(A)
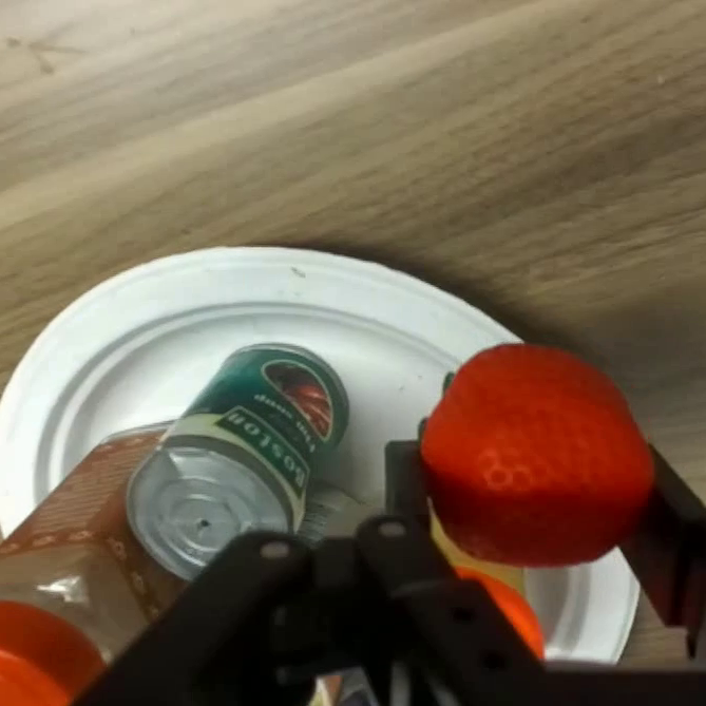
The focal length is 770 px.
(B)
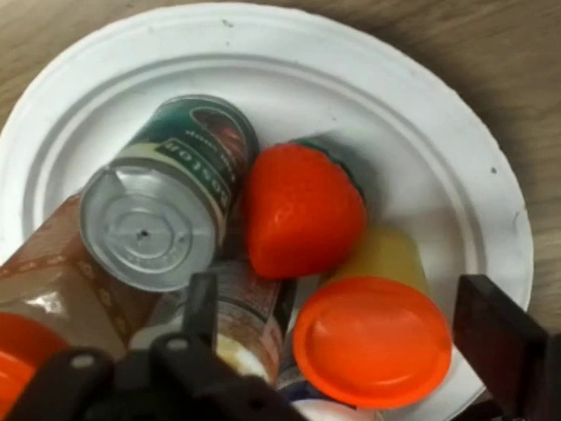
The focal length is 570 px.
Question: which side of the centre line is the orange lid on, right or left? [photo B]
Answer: right

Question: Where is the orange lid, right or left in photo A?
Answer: left

